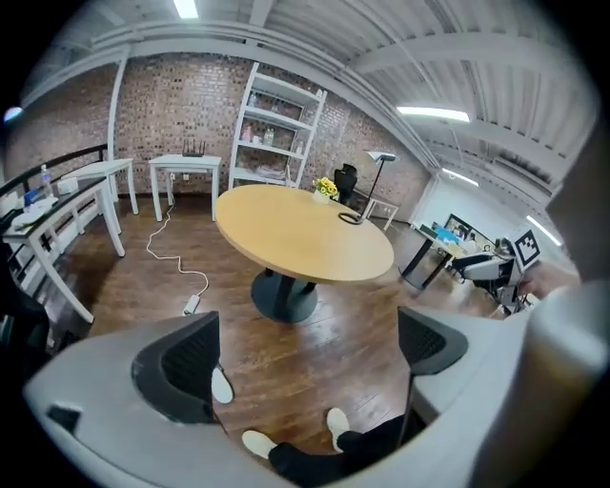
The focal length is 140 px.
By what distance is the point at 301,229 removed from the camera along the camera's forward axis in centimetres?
66.2

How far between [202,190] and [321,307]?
301.1cm

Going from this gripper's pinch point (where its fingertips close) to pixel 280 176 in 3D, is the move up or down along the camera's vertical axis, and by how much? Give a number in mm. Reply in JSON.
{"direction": "up", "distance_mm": 1153}

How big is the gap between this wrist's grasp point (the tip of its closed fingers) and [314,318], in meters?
1.269

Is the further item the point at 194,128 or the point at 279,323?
the point at 194,128

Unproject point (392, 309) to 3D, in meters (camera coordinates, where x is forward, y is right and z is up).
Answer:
(1.512, 1.047, -0.833)

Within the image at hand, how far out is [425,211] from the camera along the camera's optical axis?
5.525 m

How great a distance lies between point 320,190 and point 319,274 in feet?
2.648

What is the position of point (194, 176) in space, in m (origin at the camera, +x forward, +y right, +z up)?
(2.231, -2.153, 1.248)

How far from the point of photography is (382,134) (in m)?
3.184

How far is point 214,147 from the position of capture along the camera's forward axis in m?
2.097

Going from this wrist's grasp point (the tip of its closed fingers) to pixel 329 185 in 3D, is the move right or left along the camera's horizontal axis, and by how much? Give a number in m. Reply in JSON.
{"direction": "right", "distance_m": 0.168}

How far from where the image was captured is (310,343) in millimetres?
999

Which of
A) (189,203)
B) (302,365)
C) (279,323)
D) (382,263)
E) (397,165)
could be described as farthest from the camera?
(397,165)

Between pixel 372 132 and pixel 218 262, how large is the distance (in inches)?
172.41

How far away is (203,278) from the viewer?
116.2 centimetres

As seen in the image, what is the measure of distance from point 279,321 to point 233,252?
961mm

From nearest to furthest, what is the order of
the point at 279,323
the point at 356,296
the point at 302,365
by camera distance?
the point at 302,365, the point at 279,323, the point at 356,296

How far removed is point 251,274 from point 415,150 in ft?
19.882

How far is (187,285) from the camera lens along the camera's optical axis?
1044 millimetres

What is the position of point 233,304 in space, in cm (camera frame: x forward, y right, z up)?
(107.4, -61.6, -53.2)

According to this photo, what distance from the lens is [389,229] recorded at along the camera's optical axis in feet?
13.948

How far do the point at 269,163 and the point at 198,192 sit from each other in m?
1.552

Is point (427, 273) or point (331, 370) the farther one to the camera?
point (427, 273)

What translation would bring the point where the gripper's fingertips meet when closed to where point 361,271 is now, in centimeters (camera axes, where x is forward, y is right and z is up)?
(41.8, 20.5, -6.2)

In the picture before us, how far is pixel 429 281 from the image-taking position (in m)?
1.975
